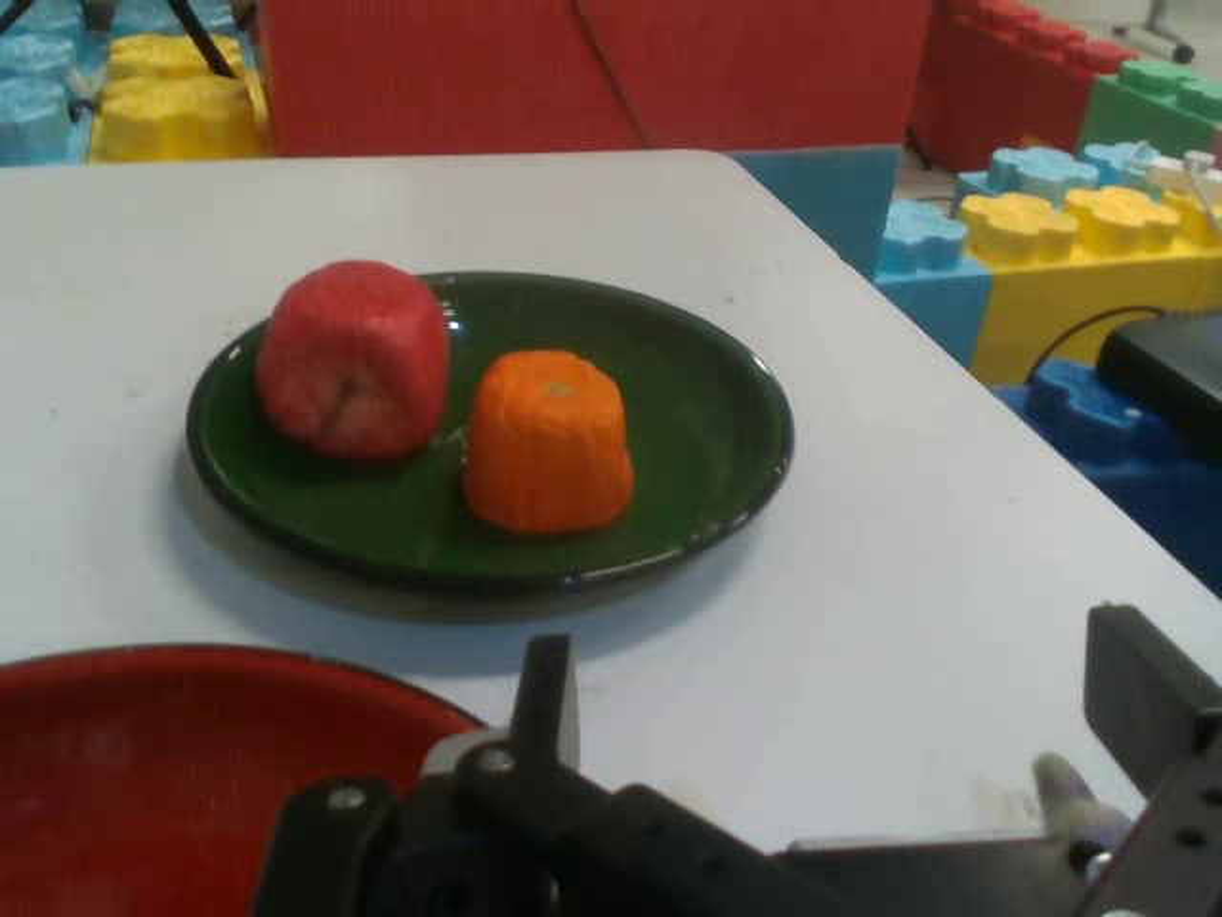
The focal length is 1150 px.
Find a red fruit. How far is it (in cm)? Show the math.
Pixel: (354, 358)
Edges: (352, 262), (352, 457)
Span in pixels = 457 − 262 = 195 px
True span ≈ 7.4 cm
Depth = focal length × true span ÷ span in pixels = 1150 × 7.4 ÷ 195 = 43.6 cm
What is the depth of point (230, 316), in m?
0.54
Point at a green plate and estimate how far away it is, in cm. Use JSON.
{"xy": [711, 425], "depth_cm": 47.1}
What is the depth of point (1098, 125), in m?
2.09
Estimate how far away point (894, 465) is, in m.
0.48
